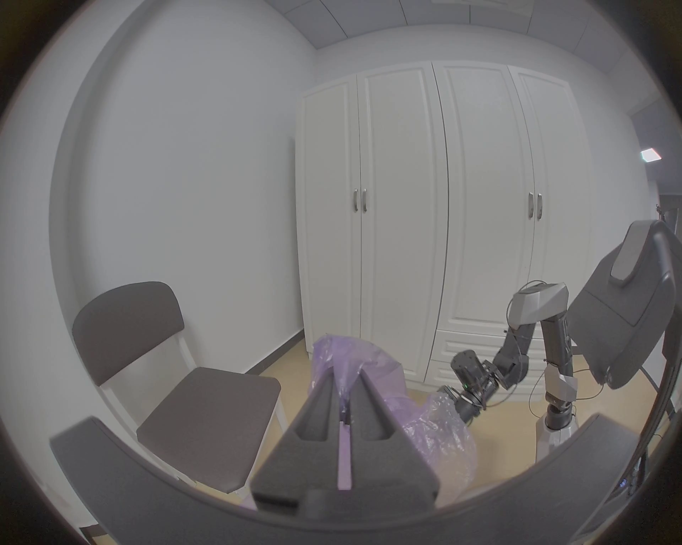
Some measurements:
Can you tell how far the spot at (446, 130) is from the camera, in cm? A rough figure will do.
60 cm.
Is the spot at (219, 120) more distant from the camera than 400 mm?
Yes.
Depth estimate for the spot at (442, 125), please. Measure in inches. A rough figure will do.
24 in.
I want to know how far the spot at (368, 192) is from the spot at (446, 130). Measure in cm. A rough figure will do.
46 cm.
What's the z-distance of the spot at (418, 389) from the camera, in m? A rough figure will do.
0.95 m.
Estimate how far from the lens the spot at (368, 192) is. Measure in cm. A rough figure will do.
83 cm.
